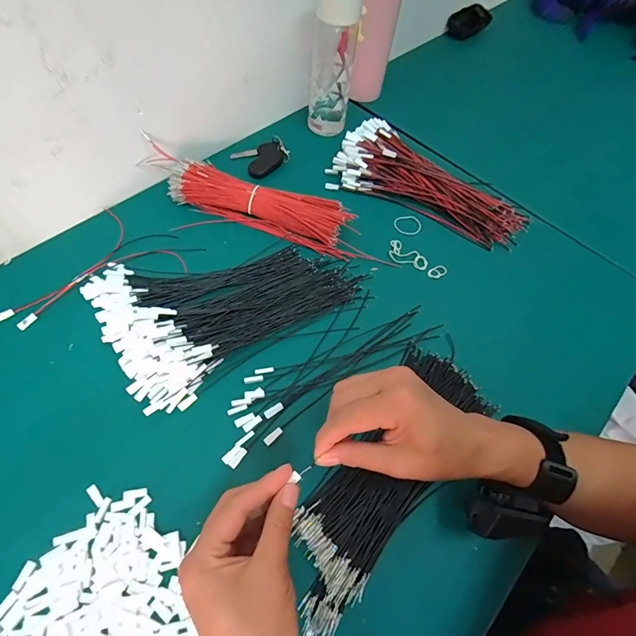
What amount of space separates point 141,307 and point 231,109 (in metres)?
0.325

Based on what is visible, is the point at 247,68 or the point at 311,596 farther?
the point at 247,68

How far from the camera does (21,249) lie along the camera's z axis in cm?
44.9

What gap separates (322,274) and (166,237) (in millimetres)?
202

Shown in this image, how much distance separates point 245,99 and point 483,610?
648 mm

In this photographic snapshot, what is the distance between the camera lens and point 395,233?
522 millimetres

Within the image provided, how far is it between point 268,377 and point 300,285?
0.392 ft

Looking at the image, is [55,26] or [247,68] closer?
[55,26]

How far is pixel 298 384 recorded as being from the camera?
406mm

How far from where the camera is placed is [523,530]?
0.328 meters

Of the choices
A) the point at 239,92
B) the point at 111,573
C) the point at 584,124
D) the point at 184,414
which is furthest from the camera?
the point at 584,124

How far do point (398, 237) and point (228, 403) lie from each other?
0.304 metres

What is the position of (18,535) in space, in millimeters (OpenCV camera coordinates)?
(-253, 183, 326)

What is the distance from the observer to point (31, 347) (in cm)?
40.0

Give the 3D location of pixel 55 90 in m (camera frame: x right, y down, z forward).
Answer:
(-0.257, -0.222, 0.369)

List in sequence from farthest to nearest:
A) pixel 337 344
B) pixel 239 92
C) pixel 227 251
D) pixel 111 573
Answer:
pixel 239 92
pixel 227 251
pixel 337 344
pixel 111 573

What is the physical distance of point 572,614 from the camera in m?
0.409

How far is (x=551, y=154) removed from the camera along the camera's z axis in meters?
1.068

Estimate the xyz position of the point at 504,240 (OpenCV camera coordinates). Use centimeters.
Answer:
(25.1, -10.5, 52.8)

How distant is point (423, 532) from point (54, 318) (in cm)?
43.7

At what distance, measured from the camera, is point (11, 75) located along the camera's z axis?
0.335 m

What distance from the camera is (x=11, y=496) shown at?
34.0 centimetres

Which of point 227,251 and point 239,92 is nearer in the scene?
point 227,251
